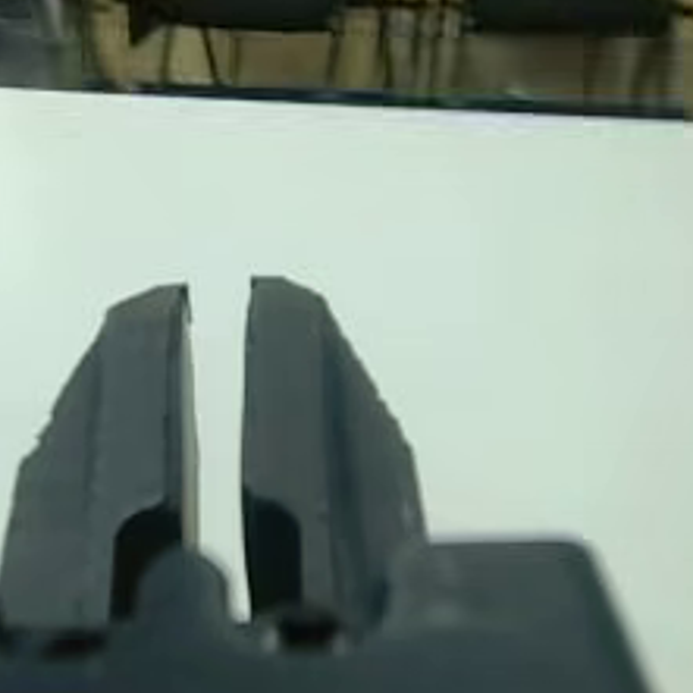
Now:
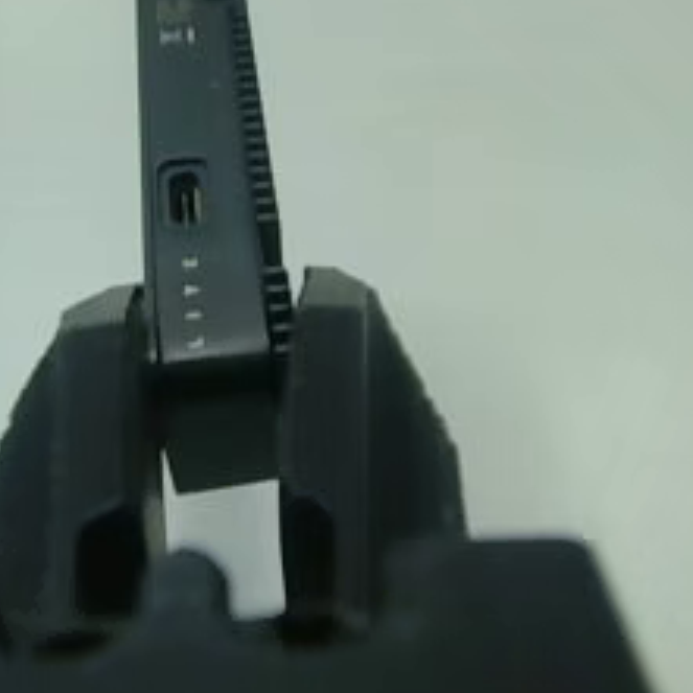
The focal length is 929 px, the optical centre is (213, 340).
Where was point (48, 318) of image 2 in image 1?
hidden
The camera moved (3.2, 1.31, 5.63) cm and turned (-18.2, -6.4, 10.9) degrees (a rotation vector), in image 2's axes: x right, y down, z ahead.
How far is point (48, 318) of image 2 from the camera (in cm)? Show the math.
Same point in image 1: hidden, so can't triangulate
Depth by eye ≈ 21.5 cm
